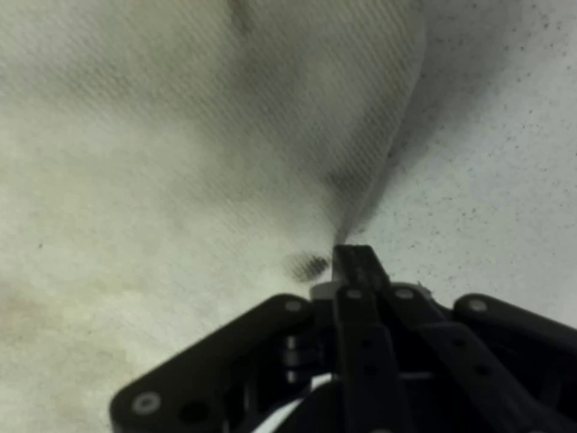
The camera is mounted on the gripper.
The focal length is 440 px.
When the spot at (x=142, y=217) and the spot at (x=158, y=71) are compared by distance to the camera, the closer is the spot at (x=158, y=71).
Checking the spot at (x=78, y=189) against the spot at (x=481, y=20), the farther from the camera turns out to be the spot at (x=481, y=20).
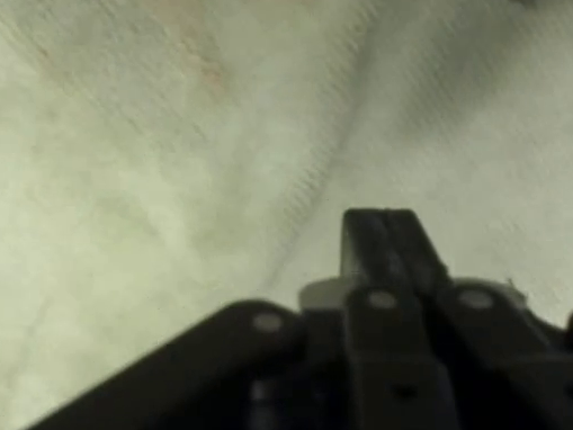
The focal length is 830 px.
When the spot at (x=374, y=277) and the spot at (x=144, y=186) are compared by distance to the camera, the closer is the spot at (x=374, y=277).
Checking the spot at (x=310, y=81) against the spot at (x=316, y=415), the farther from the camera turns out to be the spot at (x=310, y=81).
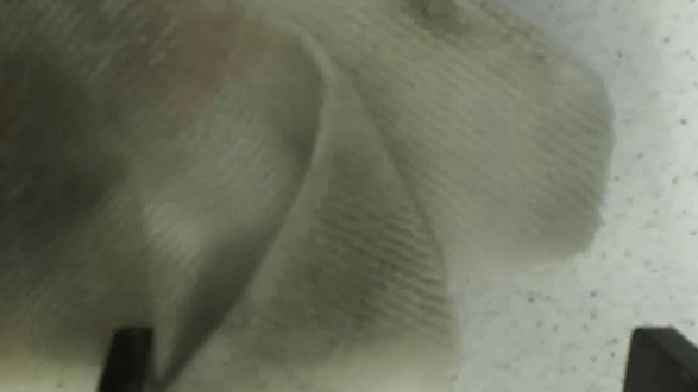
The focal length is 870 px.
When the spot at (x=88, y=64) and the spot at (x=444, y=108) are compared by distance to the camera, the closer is the spot at (x=88, y=64).
